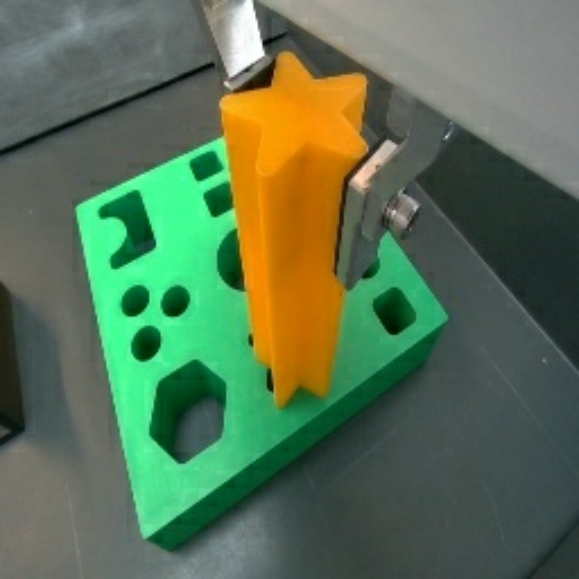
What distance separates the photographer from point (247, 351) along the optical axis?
251 millimetres

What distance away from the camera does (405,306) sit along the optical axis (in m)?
0.272

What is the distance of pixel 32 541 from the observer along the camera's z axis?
0.811ft

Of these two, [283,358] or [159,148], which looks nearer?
[283,358]

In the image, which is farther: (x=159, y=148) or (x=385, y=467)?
(x=159, y=148)

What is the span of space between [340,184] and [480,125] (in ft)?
0.170

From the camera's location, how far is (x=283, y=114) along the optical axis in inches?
4.82

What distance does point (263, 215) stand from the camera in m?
0.120

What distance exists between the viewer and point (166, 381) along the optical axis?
24.5 centimetres

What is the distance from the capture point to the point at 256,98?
12.7 cm

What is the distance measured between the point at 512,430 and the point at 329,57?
0.384 meters

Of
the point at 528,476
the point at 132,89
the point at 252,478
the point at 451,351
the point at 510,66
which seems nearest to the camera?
the point at 510,66

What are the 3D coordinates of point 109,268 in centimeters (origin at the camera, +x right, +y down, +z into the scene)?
(-14.1, -1.3, 28.6)

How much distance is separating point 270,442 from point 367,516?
0.088 meters

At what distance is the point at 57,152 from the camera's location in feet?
1.404

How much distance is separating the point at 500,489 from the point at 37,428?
35.9cm

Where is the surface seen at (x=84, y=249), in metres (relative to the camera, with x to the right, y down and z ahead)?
(-0.167, -0.025, 0.295)

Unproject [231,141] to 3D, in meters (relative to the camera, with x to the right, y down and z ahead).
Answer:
(-0.019, -0.041, 0.129)

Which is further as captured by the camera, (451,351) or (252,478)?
(451,351)

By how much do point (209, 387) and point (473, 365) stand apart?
8.66 inches

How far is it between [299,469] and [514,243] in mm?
237

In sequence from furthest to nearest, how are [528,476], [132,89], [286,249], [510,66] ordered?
[132,89], [528,476], [286,249], [510,66]

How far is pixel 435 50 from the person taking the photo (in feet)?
0.224
